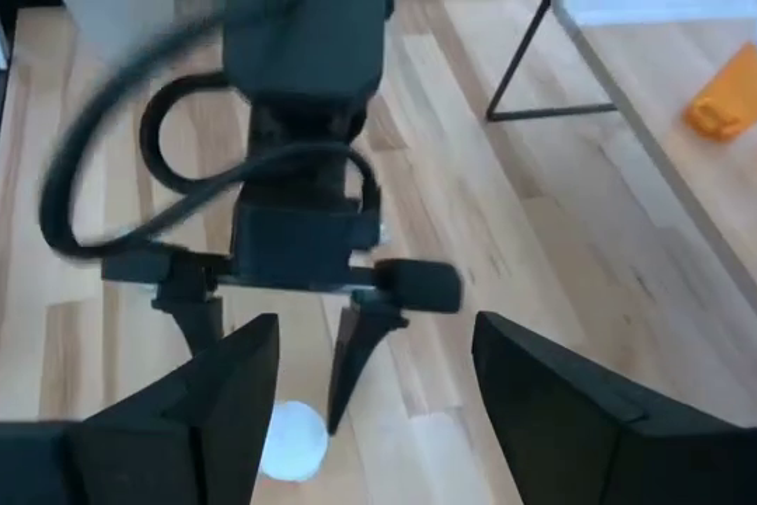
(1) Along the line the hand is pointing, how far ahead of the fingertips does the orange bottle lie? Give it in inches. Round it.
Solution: That'd be 8 inches.
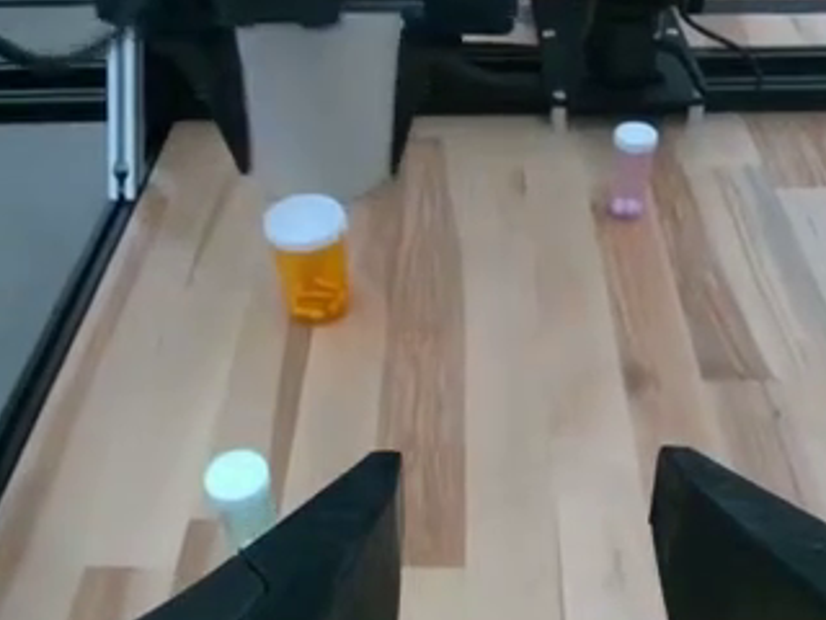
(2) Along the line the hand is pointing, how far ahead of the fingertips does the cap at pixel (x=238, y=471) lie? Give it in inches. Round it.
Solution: That'd be 8 inches.
